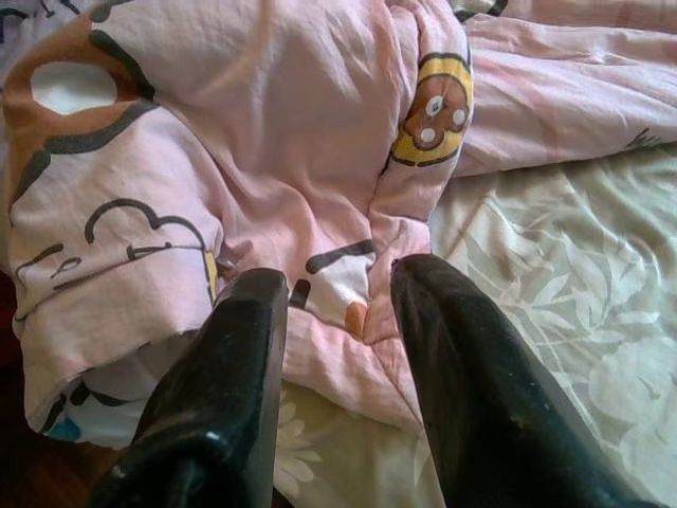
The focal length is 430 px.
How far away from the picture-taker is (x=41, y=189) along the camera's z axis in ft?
0.722

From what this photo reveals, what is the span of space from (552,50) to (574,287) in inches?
8.09

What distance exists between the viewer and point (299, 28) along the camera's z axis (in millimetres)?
243

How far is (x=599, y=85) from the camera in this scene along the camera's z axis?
1.083 feet

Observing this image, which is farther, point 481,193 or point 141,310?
point 481,193

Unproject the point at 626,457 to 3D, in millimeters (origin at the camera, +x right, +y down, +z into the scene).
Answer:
(183, 129, 261)

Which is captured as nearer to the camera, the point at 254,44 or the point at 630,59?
the point at 254,44

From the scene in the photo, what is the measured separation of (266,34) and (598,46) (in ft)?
0.975

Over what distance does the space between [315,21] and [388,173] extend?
0.356 feet

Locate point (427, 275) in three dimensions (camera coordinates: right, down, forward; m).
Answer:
(0.019, 0.005, 0.086)

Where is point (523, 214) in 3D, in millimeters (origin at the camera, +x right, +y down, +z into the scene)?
(147, -29, 326)

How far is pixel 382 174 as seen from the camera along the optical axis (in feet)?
0.998

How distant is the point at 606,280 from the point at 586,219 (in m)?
0.050

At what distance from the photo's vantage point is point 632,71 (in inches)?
13.42

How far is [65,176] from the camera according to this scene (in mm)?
220

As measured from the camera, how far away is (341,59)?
254 millimetres

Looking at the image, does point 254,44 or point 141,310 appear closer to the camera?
point 141,310

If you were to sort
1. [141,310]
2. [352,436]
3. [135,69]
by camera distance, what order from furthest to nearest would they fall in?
[352,436] → [135,69] → [141,310]

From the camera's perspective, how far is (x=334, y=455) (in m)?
0.272

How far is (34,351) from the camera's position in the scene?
0.219 meters

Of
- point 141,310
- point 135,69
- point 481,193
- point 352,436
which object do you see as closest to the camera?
point 141,310

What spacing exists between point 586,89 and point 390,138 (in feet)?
0.563

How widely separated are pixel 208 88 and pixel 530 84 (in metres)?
0.235
